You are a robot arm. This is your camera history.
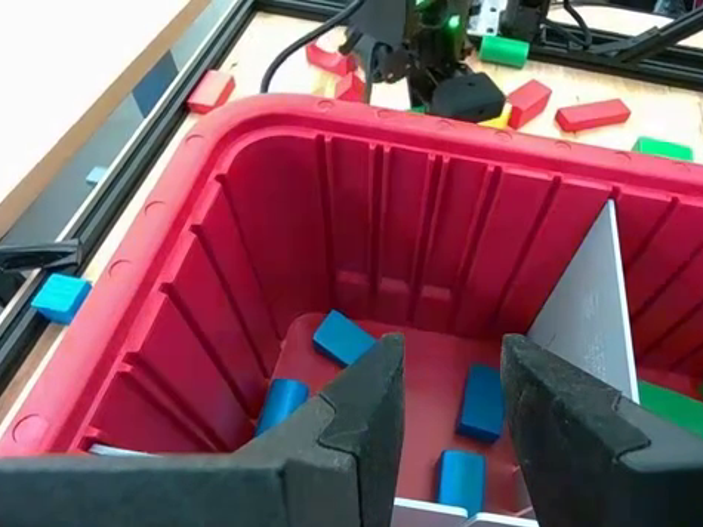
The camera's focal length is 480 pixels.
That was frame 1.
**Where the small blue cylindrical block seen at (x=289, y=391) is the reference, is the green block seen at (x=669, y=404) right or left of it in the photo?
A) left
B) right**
B) right

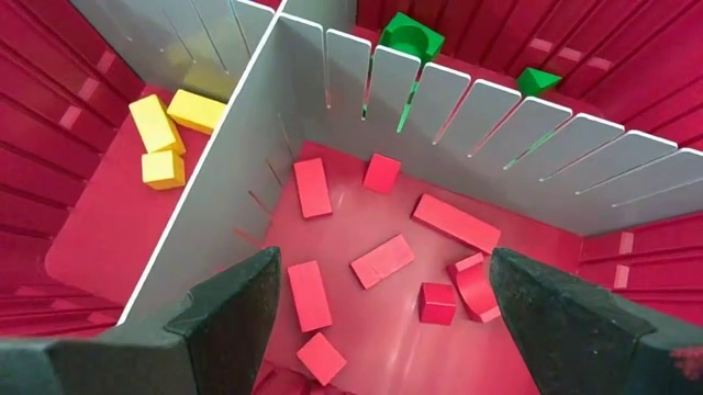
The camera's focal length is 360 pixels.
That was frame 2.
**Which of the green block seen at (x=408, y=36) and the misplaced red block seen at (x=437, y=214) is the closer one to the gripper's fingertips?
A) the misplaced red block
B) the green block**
A) the misplaced red block

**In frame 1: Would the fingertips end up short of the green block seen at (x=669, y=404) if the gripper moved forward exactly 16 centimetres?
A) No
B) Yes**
B) Yes

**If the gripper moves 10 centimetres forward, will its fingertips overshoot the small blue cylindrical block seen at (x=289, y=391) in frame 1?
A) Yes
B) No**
B) No

